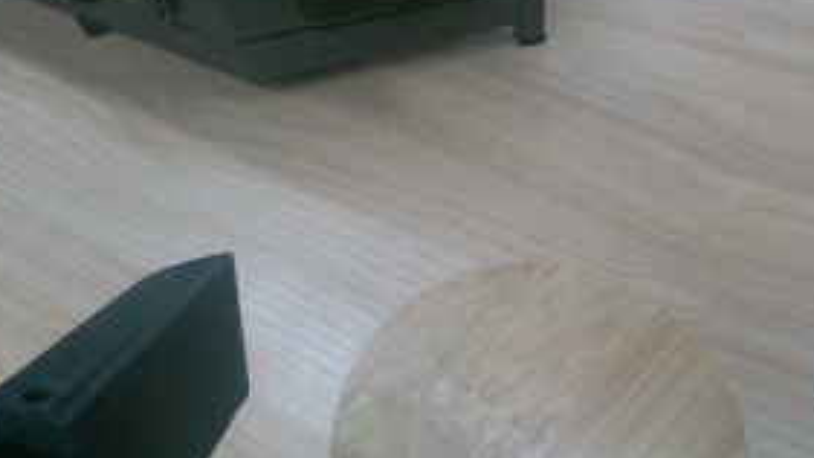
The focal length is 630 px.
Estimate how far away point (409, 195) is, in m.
0.247
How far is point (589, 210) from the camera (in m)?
0.238
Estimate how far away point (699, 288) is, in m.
0.214
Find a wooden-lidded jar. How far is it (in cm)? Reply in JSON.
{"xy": [540, 421], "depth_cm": 10.0}
